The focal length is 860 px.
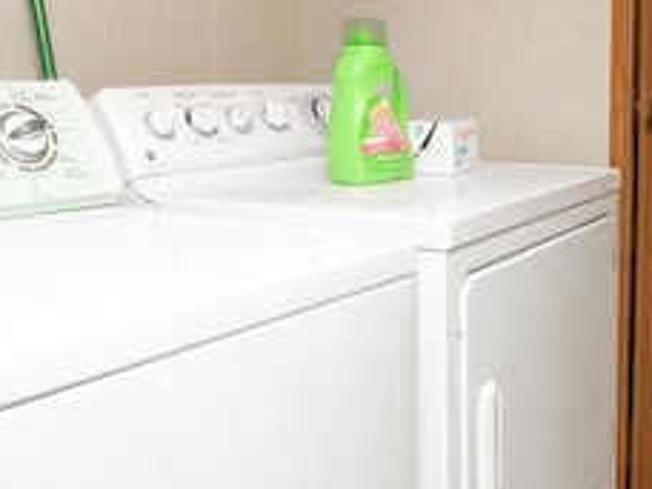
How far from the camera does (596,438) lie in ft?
5.68

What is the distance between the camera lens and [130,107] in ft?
4.78

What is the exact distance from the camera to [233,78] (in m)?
2.03

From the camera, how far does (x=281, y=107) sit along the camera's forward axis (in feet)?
5.71

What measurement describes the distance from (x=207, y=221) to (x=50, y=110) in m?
0.36

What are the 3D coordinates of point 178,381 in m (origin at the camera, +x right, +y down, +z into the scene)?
(-0.13, 0.12, 0.80)

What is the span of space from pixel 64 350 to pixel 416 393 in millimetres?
564

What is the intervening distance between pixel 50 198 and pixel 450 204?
0.59 m

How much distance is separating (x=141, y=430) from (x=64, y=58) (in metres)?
1.08

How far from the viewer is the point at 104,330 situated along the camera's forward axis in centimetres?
73

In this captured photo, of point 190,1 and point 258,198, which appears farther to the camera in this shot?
point 190,1

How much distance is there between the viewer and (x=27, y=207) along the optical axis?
1271 millimetres

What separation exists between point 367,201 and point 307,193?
0.16m

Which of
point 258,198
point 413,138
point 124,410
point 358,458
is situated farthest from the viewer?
point 413,138

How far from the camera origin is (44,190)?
131cm

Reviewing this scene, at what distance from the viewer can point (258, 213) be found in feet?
4.19

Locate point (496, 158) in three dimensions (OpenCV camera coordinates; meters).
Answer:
(0.42, -0.21, 2.03)

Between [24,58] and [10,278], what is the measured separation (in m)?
0.86

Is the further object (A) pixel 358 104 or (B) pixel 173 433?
(A) pixel 358 104

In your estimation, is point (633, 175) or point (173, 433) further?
point (633, 175)

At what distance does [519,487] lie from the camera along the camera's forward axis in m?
1.39

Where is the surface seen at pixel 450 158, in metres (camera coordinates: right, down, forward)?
(0.24, -0.17, 1.63)

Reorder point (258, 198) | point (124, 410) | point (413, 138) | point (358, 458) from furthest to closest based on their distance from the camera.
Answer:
1. point (413, 138)
2. point (258, 198)
3. point (358, 458)
4. point (124, 410)
